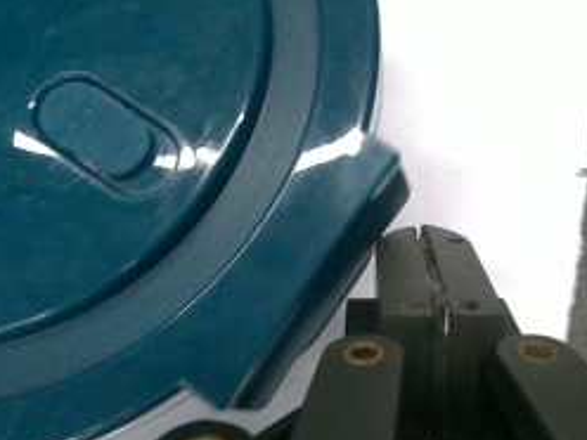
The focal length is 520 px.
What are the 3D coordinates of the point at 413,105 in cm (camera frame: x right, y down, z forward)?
(4.0, -3.8, 17.0)

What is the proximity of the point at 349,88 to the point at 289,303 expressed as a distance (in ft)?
0.124

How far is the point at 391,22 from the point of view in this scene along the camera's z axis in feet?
0.584

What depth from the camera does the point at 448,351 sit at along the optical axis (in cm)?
7.4

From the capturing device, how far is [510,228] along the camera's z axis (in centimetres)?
15.4

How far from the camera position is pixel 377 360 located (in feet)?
0.220

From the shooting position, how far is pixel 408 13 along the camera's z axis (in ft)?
0.583

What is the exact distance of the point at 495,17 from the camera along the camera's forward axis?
0.172 m

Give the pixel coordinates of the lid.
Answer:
(91, 195)

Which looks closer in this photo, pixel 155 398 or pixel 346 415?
pixel 346 415

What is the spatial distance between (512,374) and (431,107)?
123mm

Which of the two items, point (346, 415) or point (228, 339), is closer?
point (346, 415)

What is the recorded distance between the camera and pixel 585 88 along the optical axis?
15.9 centimetres

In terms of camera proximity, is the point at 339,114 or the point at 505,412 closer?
the point at 505,412

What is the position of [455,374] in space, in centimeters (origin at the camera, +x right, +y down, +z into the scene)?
(2.4, 2.3, 7.3)

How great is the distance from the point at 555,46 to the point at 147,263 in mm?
150

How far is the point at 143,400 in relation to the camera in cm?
8.2
